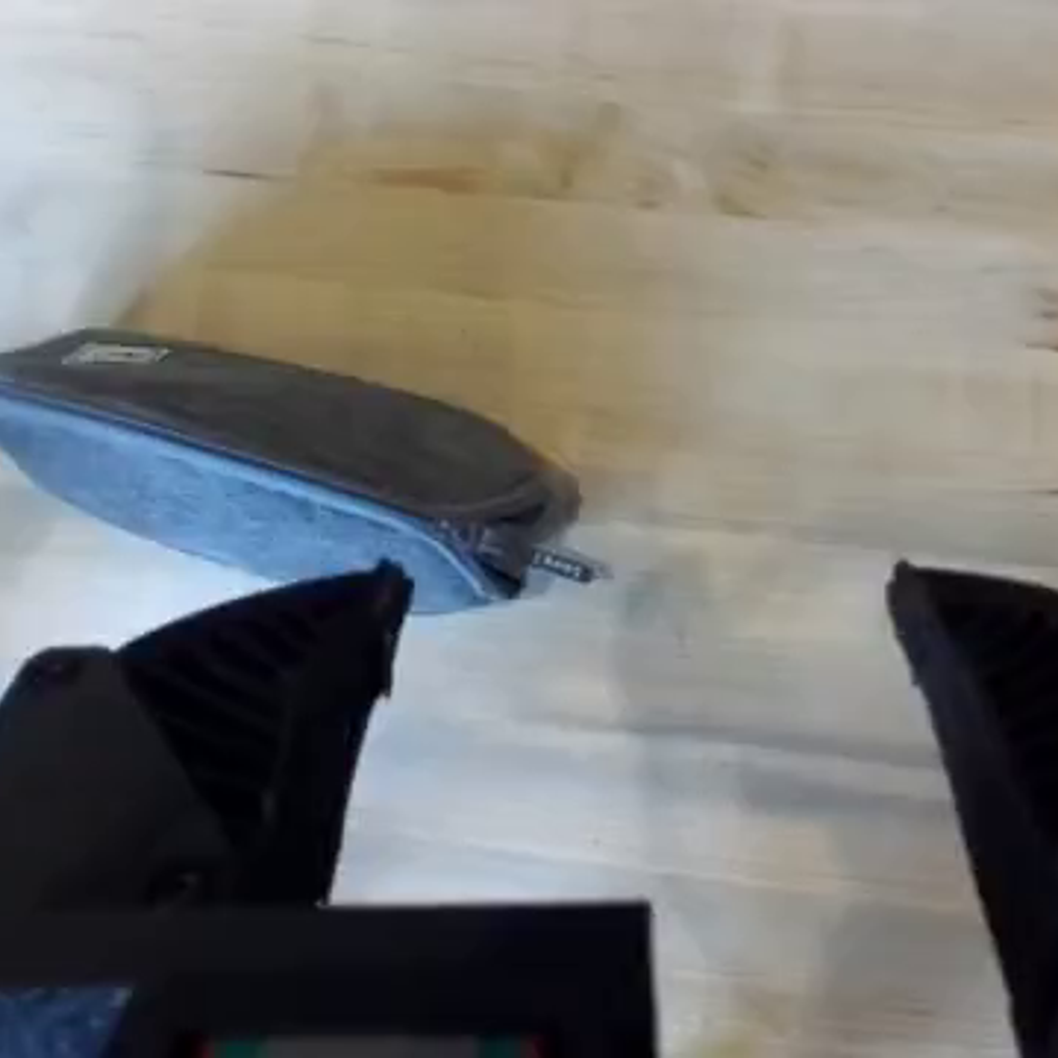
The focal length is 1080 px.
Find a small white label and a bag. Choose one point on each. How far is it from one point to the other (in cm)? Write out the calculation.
Small white label: at (101, 354), depth ≈ 42.7 cm
Bag: at (295, 471), depth ≈ 38.6 cm
Gap across the image ≈ 10.3 cm
Depth gap = 42.7 - 38.6 = 4.1 cm
Total distance = √(gap across the image² + depth gap²) = √(10.3² + 4.1²) = 11.1 cm
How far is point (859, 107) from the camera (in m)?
0.469
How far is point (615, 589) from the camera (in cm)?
46.0
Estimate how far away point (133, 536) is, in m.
0.484
